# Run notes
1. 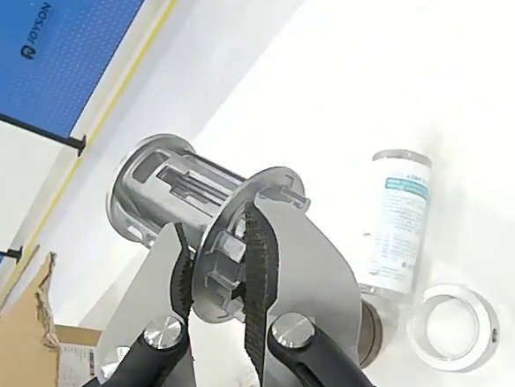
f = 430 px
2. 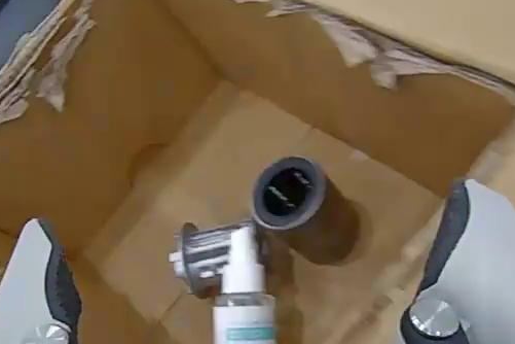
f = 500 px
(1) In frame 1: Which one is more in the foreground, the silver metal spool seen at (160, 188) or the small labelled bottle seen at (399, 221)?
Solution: the silver metal spool
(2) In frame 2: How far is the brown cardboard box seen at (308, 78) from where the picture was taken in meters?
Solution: 0.311 m
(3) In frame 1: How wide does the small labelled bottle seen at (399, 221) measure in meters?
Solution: 0.033 m
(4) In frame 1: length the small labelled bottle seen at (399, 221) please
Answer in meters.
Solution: 0.091 m
